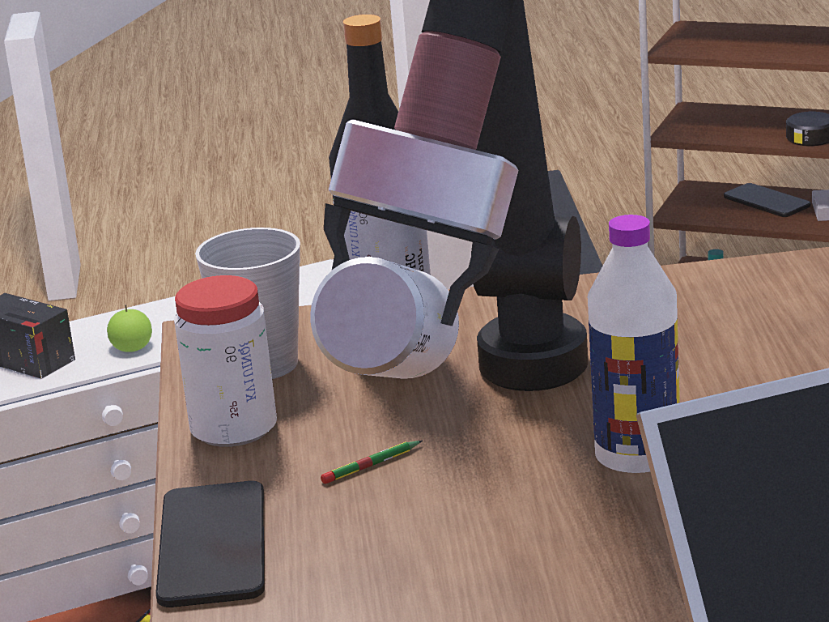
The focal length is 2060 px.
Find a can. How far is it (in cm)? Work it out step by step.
Location: (382, 319)
Opposite edges: (367, 374), (401, 265)
Size in pixels = √((401 - 367)² + (374 - 265)²) = 114 px
Real size ≈ 7.2 cm
Depth = focal length · real size / size in pixels = 2060 · 7.2 / 114 = 130.1 cm
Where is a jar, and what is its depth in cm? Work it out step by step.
Location: (224, 360)
Opposite edges: (214, 276), (235, 445)
Size in pixels = √((235 - 214)² + (445 - 276)²) = 170 px
Real size ≈ 13.7 cm
Depth = focal length · real size / size in pixels = 2060 · 13.7 / 170 = 166.0 cm
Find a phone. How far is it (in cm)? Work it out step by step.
Location: (211, 544)
Opposite edges: (159, 543), (264, 543)
Size in pixels = 264 - 159 = 105 px
Real size ≈ 7.8 cm
Depth = focal length · real size / size in pixels = 2060 · 7.8 / 105 = 153.0 cm
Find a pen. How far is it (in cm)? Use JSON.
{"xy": [367, 462], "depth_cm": 160.5}
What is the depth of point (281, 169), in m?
4.543
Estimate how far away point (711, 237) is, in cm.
401.5
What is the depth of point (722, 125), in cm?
365.8
